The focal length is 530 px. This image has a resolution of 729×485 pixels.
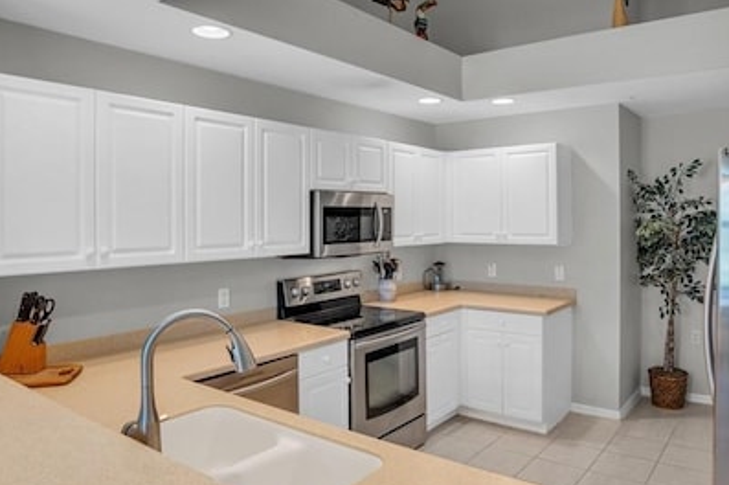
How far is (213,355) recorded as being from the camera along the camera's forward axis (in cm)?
268

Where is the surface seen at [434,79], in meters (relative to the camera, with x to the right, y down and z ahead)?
(0.50, -1.15, 3.70)

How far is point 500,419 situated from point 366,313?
4.43ft

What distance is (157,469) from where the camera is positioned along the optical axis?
1.05m

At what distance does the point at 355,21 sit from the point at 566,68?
1514 millimetres

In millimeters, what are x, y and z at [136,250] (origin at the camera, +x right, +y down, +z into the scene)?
(-1036, 34, 2552)

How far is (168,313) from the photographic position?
3.00 metres

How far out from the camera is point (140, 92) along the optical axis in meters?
2.89

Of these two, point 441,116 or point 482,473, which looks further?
point 441,116

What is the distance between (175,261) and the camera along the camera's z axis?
269 centimetres

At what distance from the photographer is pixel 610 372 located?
4.06 meters

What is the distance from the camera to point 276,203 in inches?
124

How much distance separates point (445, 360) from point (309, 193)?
5.42ft

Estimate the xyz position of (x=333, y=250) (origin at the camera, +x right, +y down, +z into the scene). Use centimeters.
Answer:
(-19, 5, 345)

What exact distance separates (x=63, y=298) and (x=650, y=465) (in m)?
3.49

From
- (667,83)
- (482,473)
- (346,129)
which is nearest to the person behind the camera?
(482,473)

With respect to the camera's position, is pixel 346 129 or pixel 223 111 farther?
pixel 346 129

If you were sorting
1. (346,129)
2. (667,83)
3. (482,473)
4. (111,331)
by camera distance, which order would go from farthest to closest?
(346,129) → (667,83) → (111,331) → (482,473)

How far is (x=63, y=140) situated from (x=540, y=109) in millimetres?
3387

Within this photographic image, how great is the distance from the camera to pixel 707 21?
9.80 ft

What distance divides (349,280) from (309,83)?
1.42 m

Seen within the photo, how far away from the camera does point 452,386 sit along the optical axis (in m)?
4.09

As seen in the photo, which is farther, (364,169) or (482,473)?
(364,169)
